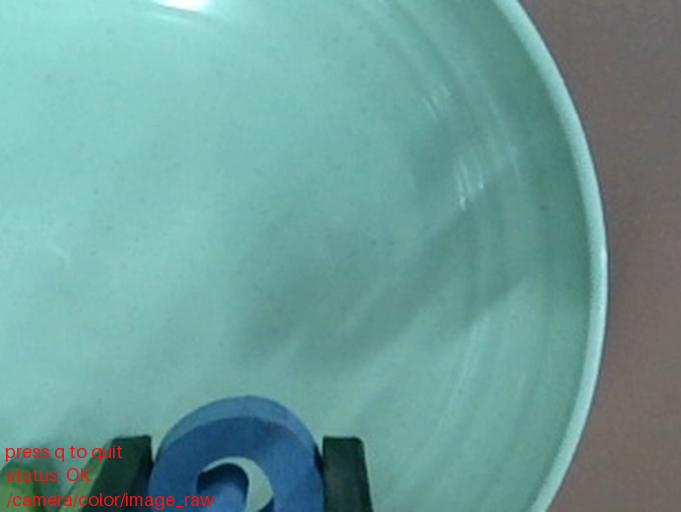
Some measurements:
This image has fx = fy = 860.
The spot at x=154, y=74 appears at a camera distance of 0.17 m.
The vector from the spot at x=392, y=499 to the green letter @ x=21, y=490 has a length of 0.08 m.
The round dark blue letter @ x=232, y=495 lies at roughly 0.15 m from the camera.
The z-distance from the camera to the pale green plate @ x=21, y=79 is 0.17 m.
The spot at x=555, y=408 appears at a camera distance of 0.18 m.
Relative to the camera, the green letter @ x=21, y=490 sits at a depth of 0.19 m.
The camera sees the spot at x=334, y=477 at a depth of 0.15 m.
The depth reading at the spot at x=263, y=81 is 0.18 m.
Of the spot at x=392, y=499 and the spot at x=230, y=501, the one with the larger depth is the spot at x=392, y=499.
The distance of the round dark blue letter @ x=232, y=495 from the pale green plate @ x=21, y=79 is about 0.09 m.
